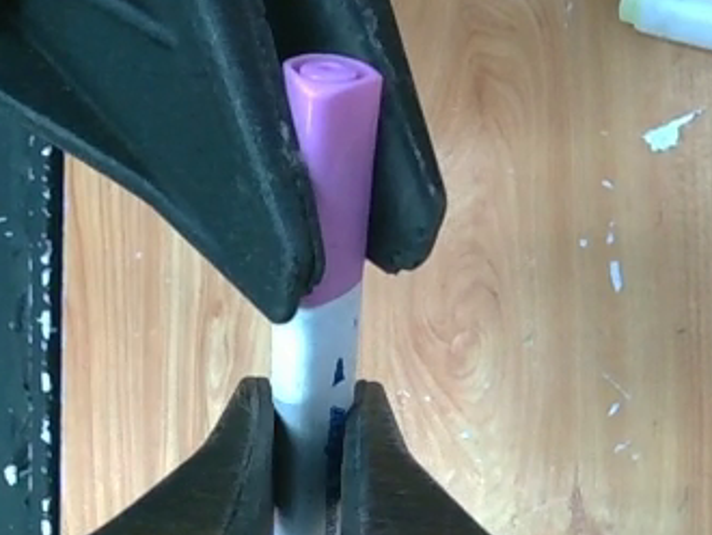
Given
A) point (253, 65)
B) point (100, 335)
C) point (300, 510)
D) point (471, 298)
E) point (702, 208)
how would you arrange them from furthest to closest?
point (100, 335) > point (471, 298) > point (702, 208) > point (300, 510) > point (253, 65)

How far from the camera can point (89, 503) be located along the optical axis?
1.048 ft

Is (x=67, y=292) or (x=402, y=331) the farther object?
(x=67, y=292)

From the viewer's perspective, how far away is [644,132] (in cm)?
24.0

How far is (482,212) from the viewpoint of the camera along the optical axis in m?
0.260

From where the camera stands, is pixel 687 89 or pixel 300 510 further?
pixel 687 89

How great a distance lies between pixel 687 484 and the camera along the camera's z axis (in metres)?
0.229

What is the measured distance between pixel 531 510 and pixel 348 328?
0.154m

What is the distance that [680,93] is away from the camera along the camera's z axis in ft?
0.776

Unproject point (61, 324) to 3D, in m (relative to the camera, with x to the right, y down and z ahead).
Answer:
(-0.117, 0.023, 0.333)

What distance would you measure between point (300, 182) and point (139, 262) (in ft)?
0.750

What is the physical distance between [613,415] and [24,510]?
23.5cm

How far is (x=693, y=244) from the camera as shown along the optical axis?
233mm

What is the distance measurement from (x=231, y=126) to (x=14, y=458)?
0.284 metres

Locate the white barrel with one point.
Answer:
(311, 527)

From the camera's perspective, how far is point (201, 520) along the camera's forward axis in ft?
0.278

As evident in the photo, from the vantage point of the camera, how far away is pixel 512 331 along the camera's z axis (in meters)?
0.253

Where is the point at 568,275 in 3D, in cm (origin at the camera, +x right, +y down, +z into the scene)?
(6.2, 0.2, 24.7)
